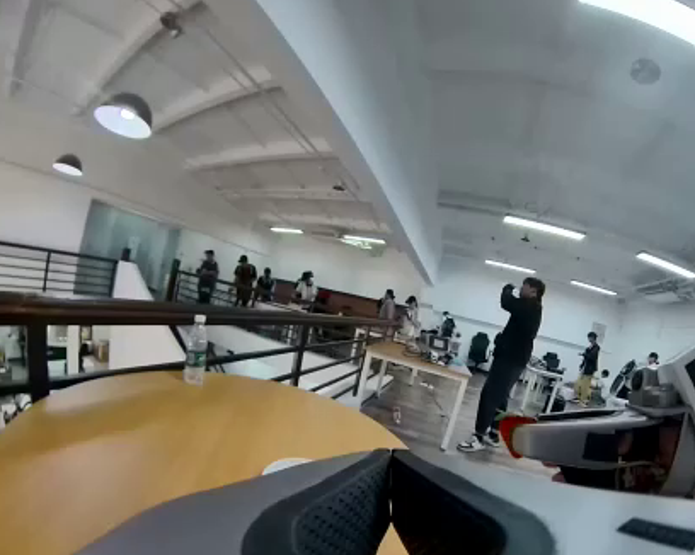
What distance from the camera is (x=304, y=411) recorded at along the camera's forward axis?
0.770 meters

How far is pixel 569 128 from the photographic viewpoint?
2198mm

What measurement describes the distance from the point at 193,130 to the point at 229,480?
5737mm

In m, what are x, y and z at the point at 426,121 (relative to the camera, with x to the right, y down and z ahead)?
(0.907, -1.956, 2.914)

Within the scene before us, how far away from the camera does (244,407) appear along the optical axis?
2.310 feet

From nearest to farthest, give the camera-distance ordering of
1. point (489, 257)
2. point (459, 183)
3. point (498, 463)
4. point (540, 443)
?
1. point (540, 443)
2. point (498, 463)
3. point (459, 183)
4. point (489, 257)

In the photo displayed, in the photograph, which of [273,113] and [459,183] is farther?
[459,183]

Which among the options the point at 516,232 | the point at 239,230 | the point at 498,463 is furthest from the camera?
the point at 239,230

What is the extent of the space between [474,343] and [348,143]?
4.884 m

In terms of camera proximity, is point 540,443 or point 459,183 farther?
point 459,183

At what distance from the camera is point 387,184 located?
2.364m

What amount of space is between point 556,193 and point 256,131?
5078 millimetres

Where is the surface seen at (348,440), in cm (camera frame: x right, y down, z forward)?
(-0.9, 45.7, 63.7)

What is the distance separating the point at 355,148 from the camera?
1777 mm

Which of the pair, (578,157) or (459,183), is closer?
(578,157)

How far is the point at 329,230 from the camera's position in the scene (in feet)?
20.407

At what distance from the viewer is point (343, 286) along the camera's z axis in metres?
6.042

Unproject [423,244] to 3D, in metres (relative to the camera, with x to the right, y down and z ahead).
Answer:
(1.290, -0.598, 4.335)

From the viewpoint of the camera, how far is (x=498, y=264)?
537.2cm

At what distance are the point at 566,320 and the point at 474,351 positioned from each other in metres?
2.527

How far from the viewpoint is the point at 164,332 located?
11.365 feet

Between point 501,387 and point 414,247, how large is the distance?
2309 mm

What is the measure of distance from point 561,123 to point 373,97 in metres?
2.302
